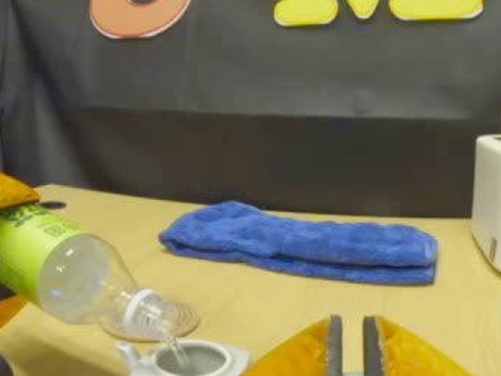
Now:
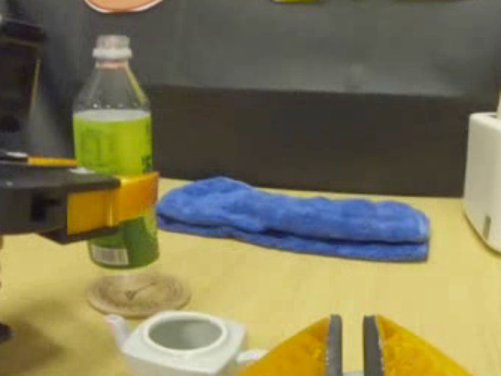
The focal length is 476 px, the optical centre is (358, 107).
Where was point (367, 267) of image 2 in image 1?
[374, 291]
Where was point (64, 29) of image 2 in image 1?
[75, 54]
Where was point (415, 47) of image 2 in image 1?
[421, 70]
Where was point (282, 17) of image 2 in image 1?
[289, 42]
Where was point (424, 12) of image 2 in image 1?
[429, 35]
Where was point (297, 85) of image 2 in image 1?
[305, 109]
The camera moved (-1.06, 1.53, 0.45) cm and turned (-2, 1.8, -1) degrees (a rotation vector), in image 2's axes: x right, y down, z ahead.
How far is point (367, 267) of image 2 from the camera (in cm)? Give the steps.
Match in image 1: (374, 291)
Lens distortion: too large to triangulate
Depth ≈ 46.8 cm
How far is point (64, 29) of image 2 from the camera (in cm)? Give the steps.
Match in image 1: (75, 54)
Lens distortion: too large to triangulate
Depth ≈ 87.4 cm
